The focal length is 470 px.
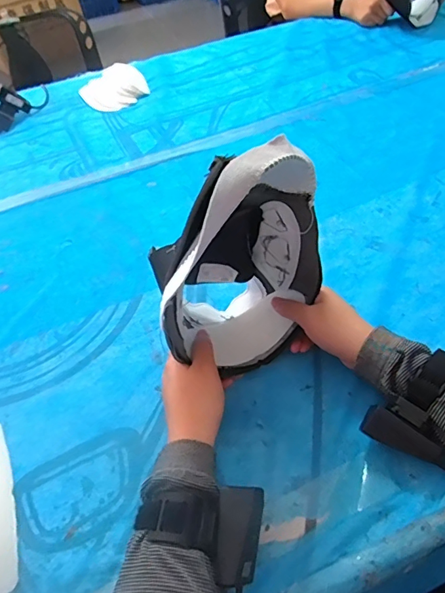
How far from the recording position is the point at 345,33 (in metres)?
1.193

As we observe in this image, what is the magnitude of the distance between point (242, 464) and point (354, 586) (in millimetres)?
141

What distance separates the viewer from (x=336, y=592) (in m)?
0.394

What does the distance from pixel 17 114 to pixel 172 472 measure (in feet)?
3.036

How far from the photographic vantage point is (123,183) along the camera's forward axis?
0.826 m

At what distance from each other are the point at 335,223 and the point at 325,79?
0.513m

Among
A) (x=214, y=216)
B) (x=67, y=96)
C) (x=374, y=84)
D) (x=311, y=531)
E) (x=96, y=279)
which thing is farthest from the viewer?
(x=67, y=96)

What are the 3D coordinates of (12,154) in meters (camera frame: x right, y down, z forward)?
(-0.417, -0.285, 0.948)

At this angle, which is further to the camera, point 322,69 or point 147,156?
point 322,69

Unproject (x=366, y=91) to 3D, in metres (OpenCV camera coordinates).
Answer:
(0.309, -0.442, 0.962)

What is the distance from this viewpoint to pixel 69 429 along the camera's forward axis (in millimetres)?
529

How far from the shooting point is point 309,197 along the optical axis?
443mm

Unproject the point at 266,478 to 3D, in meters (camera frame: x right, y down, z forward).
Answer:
(0.044, 0.176, 0.463)

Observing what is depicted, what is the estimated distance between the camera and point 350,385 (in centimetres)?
50.0

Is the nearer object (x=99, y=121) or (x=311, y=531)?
(x=311, y=531)

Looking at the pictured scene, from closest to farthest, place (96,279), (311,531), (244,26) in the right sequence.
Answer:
(311,531) → (96,279) → (244,26)

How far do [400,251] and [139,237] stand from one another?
389mm

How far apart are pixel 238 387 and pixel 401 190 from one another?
0.430m

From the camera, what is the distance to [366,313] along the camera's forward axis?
571mm

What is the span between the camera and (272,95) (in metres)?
0.988

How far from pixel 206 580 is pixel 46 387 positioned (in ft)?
0.970

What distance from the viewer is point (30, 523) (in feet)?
1.534

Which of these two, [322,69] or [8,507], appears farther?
[322,69]
